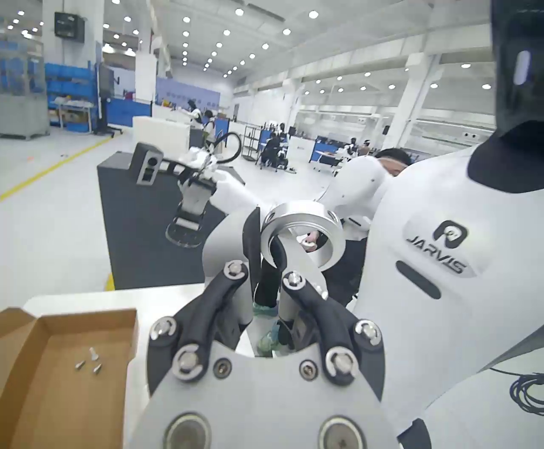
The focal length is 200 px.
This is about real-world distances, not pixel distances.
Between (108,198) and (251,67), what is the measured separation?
24.934 ft

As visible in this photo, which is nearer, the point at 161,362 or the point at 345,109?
the point at 161,362

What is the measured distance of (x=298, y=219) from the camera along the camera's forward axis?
0.120m

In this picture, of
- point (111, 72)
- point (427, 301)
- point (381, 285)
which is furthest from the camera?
point (111, 72)

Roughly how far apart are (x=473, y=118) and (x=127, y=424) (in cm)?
763.9

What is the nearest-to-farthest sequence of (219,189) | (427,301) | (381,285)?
(427,301), (381,285), (219,189)

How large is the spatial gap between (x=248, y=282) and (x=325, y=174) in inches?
264.04

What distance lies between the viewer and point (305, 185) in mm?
5237

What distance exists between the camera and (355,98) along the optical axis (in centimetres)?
672.3

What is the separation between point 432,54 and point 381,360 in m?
7.071

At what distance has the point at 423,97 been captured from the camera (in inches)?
192.16

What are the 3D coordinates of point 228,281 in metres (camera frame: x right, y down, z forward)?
(-0.015, 0.023, 0.086)

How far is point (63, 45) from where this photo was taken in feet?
12.276

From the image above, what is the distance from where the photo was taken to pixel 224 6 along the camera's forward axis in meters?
5.112

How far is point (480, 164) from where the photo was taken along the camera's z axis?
0.834ft

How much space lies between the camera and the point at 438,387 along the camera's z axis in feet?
0.979

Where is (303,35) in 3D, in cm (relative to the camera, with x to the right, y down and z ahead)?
(114.5, -572.4, 575.6)

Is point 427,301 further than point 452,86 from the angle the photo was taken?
No

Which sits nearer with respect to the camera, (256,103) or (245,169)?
(245,169)

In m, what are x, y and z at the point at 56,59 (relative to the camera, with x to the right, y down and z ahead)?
(-4.522, -3.630, 3.830)

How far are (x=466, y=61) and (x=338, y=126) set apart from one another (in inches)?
140.04

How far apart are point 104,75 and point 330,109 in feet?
21.412

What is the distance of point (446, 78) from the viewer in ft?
15.524
